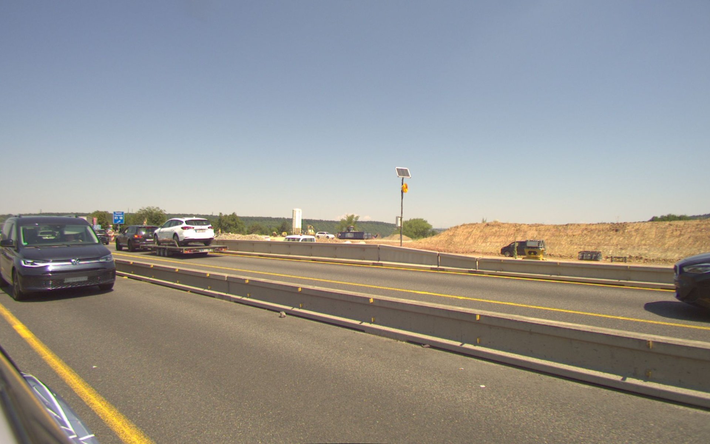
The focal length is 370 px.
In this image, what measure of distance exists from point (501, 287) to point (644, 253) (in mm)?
42254

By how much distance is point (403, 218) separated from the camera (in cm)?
1413

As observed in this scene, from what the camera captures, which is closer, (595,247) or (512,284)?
(512,284)

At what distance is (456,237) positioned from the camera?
193ft

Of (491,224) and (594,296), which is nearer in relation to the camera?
(594,296)

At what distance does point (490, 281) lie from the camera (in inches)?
397

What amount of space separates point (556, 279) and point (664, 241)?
42256 millimetres

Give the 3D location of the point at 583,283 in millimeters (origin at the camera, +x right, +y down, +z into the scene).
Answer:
(5772, 1515, 9093)

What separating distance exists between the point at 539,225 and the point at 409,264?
157ft

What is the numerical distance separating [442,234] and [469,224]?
4.58m

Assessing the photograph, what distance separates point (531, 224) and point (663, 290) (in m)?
50.1

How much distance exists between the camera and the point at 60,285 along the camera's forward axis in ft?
30.9

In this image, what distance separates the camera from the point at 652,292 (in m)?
7.94

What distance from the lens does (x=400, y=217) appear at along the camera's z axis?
14051 mm

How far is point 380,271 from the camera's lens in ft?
40.3

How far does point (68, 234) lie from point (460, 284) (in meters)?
11.1

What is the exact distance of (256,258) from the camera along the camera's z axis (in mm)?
18325

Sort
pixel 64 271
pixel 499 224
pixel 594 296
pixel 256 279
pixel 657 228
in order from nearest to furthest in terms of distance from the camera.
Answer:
pixel 594 296, pixel 64 271, pixel 256 279, pixel 657 228, pixel 499 224

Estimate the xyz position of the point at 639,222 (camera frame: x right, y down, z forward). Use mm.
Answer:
(35151, 242, 44776)

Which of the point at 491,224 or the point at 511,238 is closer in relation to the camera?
the point at 511,238

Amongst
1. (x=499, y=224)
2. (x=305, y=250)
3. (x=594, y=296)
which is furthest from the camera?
(x=499, y=224)

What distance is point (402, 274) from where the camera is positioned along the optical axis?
11.3 metres

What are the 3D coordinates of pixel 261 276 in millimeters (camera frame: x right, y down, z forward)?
(-2656, 1632, 11133)
